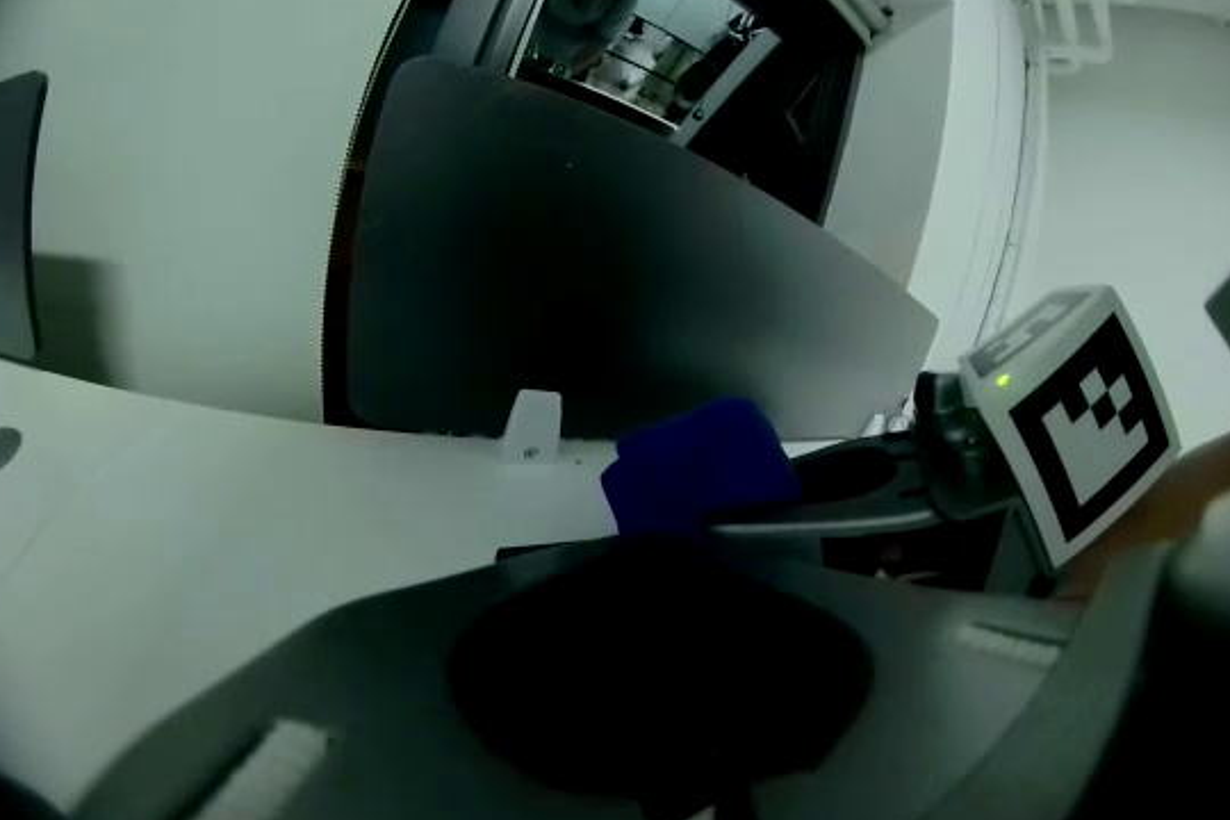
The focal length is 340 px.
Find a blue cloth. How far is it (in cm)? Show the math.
Location: (718, 456)
Endpoints: (608, 498), (780, 444)
Size in pixels = √((780 - 608)² + (498 - 444)²) = 180 px
Physical size ≈ 8.7 cm
Depth = focal length · physical size / size in pixels = 340 · 8.7 / 180 = 16.4 cm
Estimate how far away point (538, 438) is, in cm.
25.3
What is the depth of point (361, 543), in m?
0.14
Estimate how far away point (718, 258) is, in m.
0.27
